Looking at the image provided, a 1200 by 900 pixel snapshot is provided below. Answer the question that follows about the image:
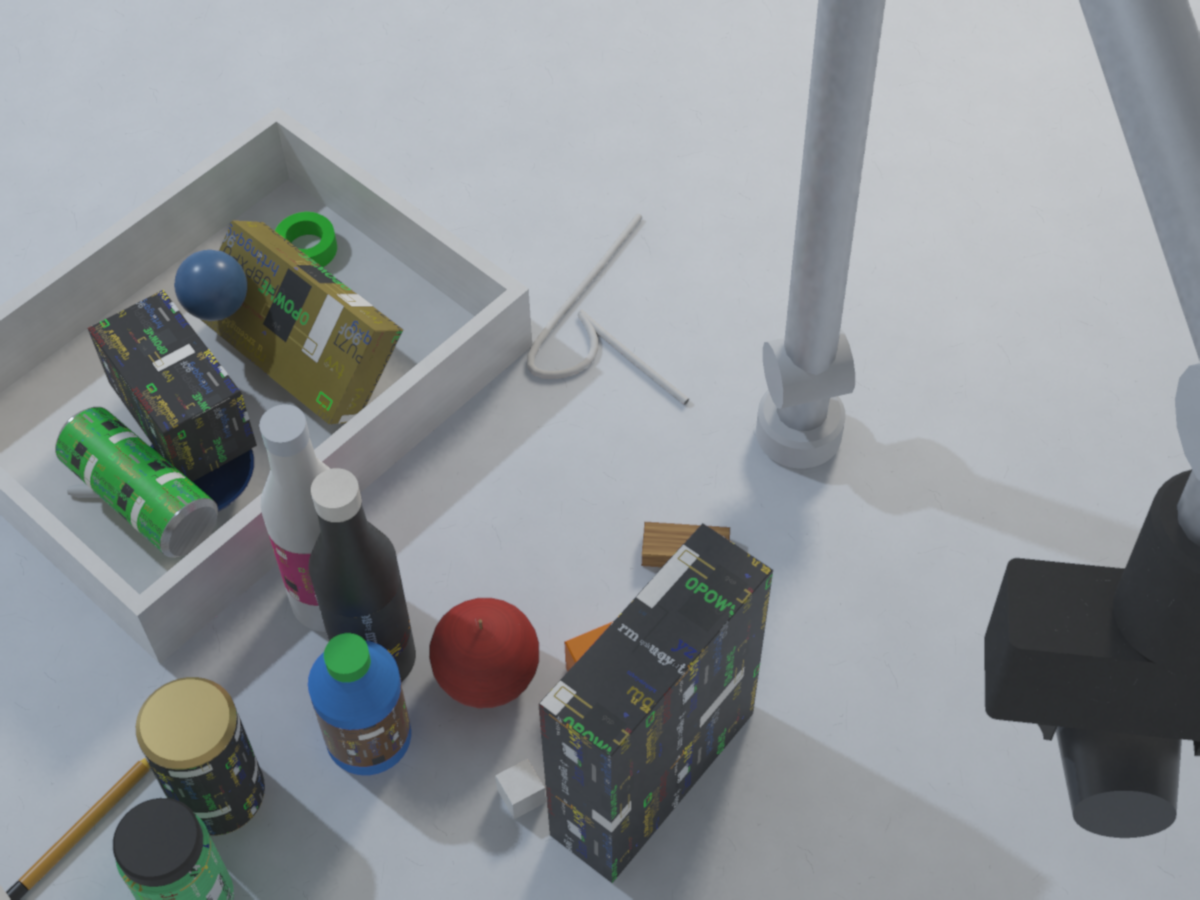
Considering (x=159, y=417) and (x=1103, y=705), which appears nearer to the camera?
(x=1103, y=705)

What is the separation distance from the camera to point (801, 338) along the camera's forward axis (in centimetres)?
131.1

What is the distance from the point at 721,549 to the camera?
113.9 cm

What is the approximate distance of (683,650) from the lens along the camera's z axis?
43.28 inches

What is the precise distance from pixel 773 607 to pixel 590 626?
5.47 inches

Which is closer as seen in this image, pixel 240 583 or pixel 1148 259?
pixel 240 583

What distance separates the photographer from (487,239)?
1560 mm

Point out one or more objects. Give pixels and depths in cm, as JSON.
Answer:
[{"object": "can", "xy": [201, 752], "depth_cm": 116.0}]

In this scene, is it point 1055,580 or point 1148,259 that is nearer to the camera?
point 1055,580

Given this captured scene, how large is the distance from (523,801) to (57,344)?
1.874 ft

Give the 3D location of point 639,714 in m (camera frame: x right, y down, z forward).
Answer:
(0.024, 0.158, 1.076)

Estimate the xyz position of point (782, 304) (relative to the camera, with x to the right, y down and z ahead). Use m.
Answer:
(0.154, -0.123, 1.516)

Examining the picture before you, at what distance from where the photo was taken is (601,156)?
1613 millimetres

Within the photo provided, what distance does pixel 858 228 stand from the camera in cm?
156.3

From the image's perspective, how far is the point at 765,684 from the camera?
1.318 m

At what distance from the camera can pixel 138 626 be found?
1.294 m

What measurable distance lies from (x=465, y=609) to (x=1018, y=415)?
0.488 metres

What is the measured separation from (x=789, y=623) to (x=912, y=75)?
23.37 inches
